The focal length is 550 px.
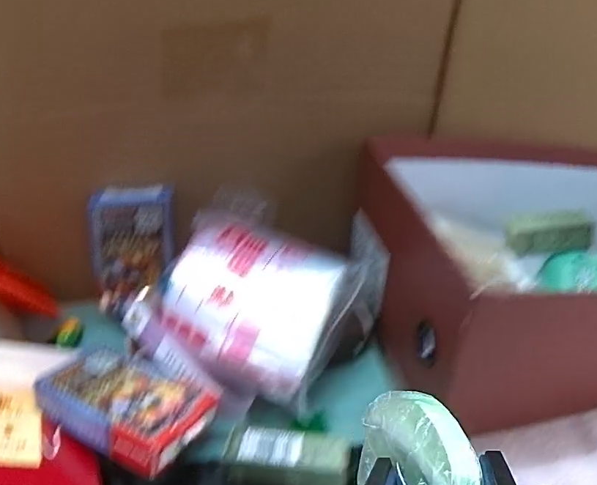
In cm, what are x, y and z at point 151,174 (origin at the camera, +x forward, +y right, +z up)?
(37.9, -10.5, 5.0)

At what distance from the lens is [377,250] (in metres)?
0.354

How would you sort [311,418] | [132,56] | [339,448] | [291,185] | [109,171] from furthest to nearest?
[291,185]
[109,171]
[132,56]
[311,418]
[339,448]

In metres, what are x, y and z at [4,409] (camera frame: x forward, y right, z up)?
(0.262, -0.168, -0.080)

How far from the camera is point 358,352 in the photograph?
0.349 metres

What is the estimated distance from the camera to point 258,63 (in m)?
0.354

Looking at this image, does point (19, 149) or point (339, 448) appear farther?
point (19, 149)

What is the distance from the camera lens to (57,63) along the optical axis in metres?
0.325

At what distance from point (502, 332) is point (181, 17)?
27.1 centimetres

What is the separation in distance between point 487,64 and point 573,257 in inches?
6.17

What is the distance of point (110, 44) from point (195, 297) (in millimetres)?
175

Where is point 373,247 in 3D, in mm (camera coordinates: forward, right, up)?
(363, 50, -3)

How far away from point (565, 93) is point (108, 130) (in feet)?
1.123

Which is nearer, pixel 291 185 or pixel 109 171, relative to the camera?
pixel 109 171

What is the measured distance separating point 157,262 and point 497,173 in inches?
10.46

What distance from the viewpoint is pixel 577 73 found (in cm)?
38.3

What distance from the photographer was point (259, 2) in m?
0.333

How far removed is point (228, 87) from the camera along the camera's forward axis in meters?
0.359

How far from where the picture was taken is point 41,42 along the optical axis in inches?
12.41

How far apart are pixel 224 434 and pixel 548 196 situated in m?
0.318

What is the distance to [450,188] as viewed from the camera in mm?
402

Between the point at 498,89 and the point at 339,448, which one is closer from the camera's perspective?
the point at 339,448

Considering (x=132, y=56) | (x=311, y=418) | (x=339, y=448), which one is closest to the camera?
(x=339, y=448)
